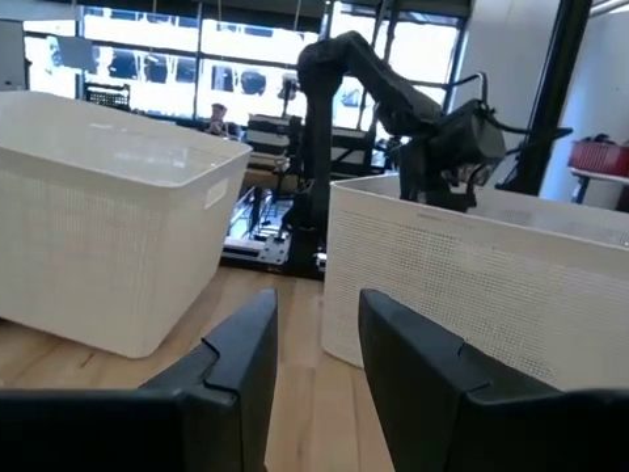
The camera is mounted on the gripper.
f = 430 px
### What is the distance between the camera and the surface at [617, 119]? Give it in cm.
around 341.7 centimetres

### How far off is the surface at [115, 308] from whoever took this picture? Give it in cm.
around 43.9 centimetres

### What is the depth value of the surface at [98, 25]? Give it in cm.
around 423.7 centimetres

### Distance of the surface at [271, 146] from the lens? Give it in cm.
around 248.2 centimetres

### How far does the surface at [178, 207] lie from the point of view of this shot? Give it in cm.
around 40.6 centimetres

